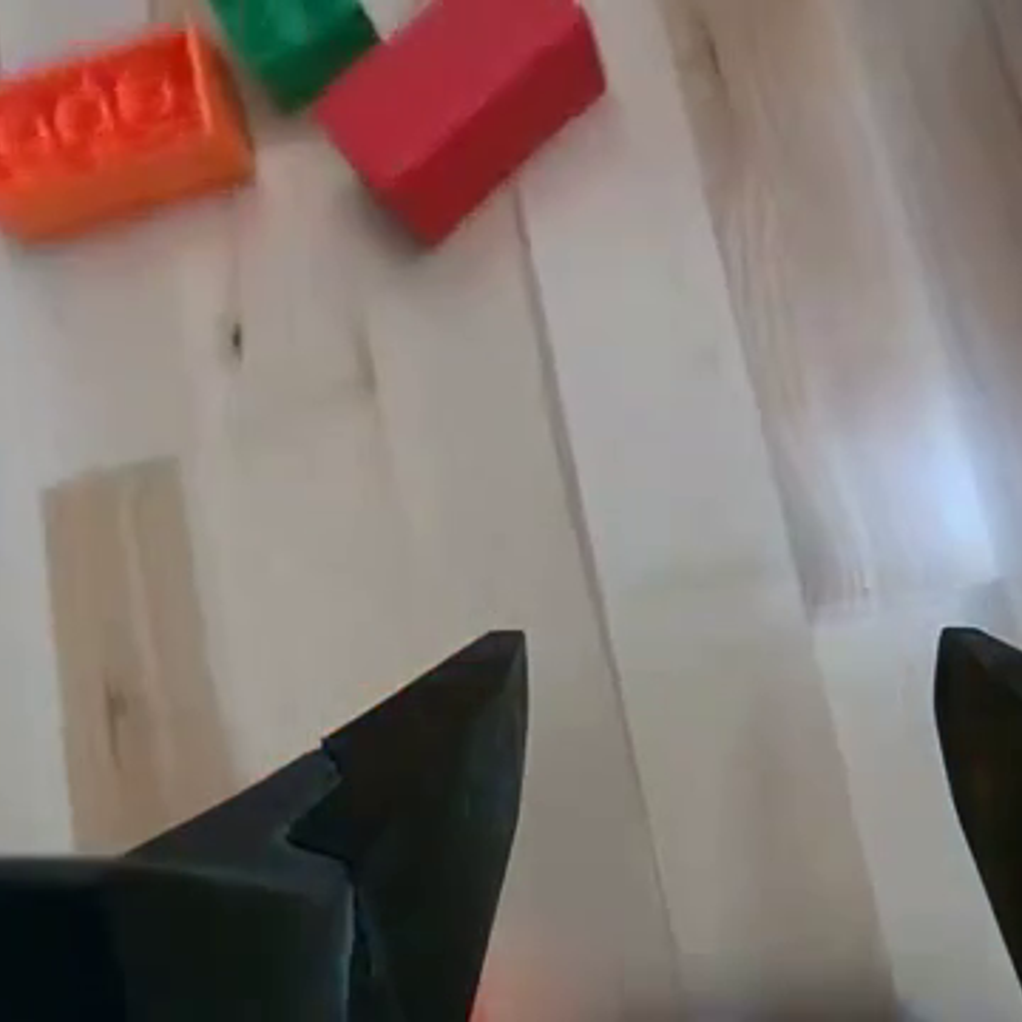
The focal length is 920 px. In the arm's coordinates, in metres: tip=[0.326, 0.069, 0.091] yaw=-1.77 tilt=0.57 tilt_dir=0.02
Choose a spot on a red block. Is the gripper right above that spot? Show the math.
Red block: pixel (458, 97)
Where the gripper would land: (741, 689)
Offset right in the image ≈ -0.057 m
Offset up in the image ≈ 0.125 m
Image right, in the arm's axes = (cos(yaw), sin(yaw)) = (cos(-1.77), sin(-1.77)) = (-0.198, -0.980)
Image up, in the arm's axes = (-sin(yaw), cos(yaw)) = (0.980, -0.198)
Move = offset right × image right + offset up × image up = -0.057 × (-0.198, -0.980) + 0.125 × (0.980, -0.198) = (0.134, 0.031) m
New position = tip + move = (0.326, 0.069) + (0.134, 0.031) = (0.460, 0.100) m
Distance to move = √(0.134² + 0.031²) = 0.138 m
Lined up (within 0.02 m)? 0.138 ≥ 0.02, so no
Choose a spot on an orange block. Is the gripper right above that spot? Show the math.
Orange block: pixel (97, 137)
Where the gripper would land: (741, 689)
Offset right in the image ≈ -0.148 m
Offset up in the image ≈ 0.128 m
Image right, in the arm's axes = (cos(yaw), sin(yaw)) = (cos(-1.77), sin(-1.77)) = (-0.198, -0.980)
Image up, in the arm's axes = (-sin(yaw), cos(yaw)) = (0.980, -0.198)
Move = offset right × image right + offset up × image up = -0.148 × (-0.198, -0.980) + 0.128 × (0.980, -0.198) = (0.155, 0.120) m
New position = tip + move = (0.326, 0.069) + (0.155, 0.120) = (0.481, 0.189) m
Distance to move = √(0.155² + 0.120²) = 0.196 m
Lined up (within 0.02 m)? 0.196 ≥ 0.02, so no
